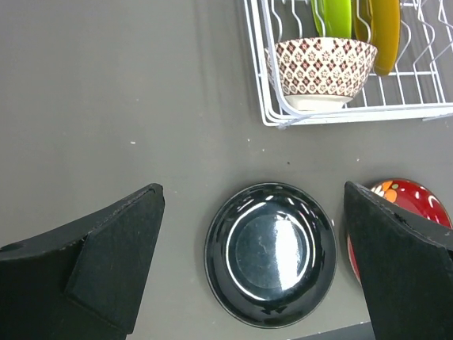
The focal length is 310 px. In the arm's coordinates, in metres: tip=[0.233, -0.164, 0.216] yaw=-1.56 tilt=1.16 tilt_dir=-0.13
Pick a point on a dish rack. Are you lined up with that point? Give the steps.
Dish rack: pixel (426, 86)
Going straight down, the gripper lands at: (201, 214)
Error right in the picture ≈ 0.326 m
Error up in the picture ≈ 0.192 m
Picture right, in the arm's axes = (cos(yaw), sin(yaw)) = (cos(-1.56), sin(-1.56)) = (0.011, -1.000)
Picture up, in the arm's axes = (-sin(yaw), cos(yaw)) = (1.000, 0.011)
Move = error right × picture right + error up × picture up = 0.326 × (0.011, -1.000) + 0.192 × (1.000, 0.011) = (0.196, -0.324) m
New position = tip + move = (0.233, -0.164) + (0.196, -0.324) = (0.429, -0.488) m
Length of the move = √(0.196² + (-0.324)²) = 0.379 m
Lined up (within 0.02 m)? 0.379 ≥ 0.02, so no
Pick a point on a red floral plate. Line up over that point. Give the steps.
Red floral plate: pixel (409, 195)
Going straight down, the gripper lands at: (201, 214)
Error right in the picture ≈ 0.264 m
Error up in the picture ≈ 0.028 m
Picture right, in the arm's axes = (cos(yaw), sin(yaw)) = (cos(-1.56), sin(-1.56)) = (0.011, -1.000)
Picture up, in the arm's axes = (-sin(yaw), cos(yaw)) = (1.000, 0.011)
Move = error right × picture right + error up × picture up = 0.264 × (0.011, -1.000) + 0.028 × (1.000, 0.011) = (0.031, -0.264) m
New position = tip + move = (0.233, -0.164) + (0.031, -0.264) = (0.264, -0.428) m
Length of the move = √(0.031² + (-0.264)²) = 0.266 m
Already lined up (within 0.02 m)? 0.266 ≥ 0.02, so no
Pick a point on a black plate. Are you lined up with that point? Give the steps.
Black plate: pixel (270, 253)
Going straight down, the gripper lands at: (201, 214)
Error right in the picture ≈ 0.077 m
Error up in the picture ≈ -0.040 m
Picture right, in the arm's axes = (cos(yaw), sin(yaw)) = (cos(-1.56), sin(-1.56)) = (0.011, -1.000)
Picture up, in the arm's axes = (-sin(yaw), cos(yaw)) = (1.000, 0.011)
Move = error right × picture right + error up × picture up = 0.077 × (0.011, -1.000) + (-0.040) × (1.000, 0.011) = (-0.039, -0.077) m
New position = tip + move = (0.233, -0.164) + (-0.039, -0.077) = (0.194, -0.241) m
Length of the move = √((-0.039)² + (-0.077)²) = 0.086 m
Lined up (within 0.02 m)? 0.086 ≥ 0.02, so no
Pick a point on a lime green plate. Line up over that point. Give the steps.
Lime green plate: pixel (333, 2)
Going straight down, the gripper lands at: (201, 214)
Error right in the picture ≈ 0.106 m
Error up in the picture ≈ 0.200 m
Picture right, in the arm's axes = (cos(yaw), sin(yaw)) = (cos(-1.56), sin(-1.56)) = (0.011, -1.000)
Picture up, in the arm's axes = (-sin(yaw), cos(yaw)) = (1.000, 0.011)
Move = error right × picture right + error up × picture up = 0.106 × (0.011, -1.000) + 0.200 × (1.000, 0.011) = (0.201, -0.104) m
New position = tip + move = (0.233, -0.164) + (0.201, -0.104) = (0.434, -0.268) m
Length of the move = √(0.201² + (-0.104)²) = 0.226 m
Already lined up (within 0.02 m)? 0.226 ≥ 0.02, so no
